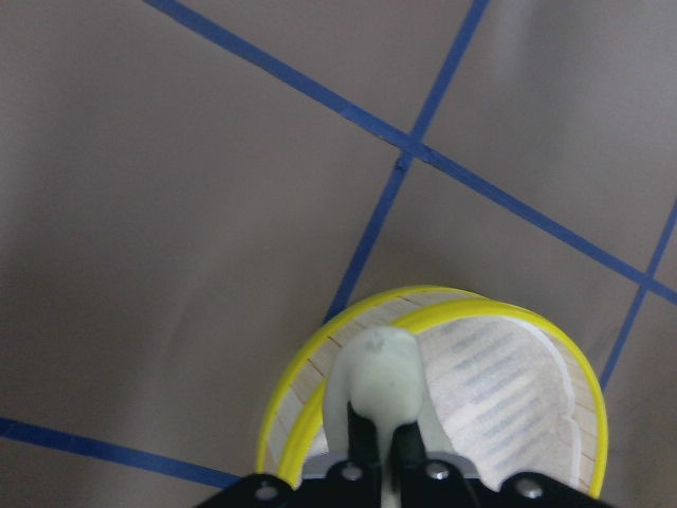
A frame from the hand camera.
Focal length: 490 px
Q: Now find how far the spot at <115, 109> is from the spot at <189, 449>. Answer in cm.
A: 19.8 centimeters
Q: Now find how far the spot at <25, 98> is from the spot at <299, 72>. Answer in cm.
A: 14.4 centimeters
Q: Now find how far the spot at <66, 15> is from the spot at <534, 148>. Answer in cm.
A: 30.1 centimeters
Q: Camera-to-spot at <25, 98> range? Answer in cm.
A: 24.5 centimeters
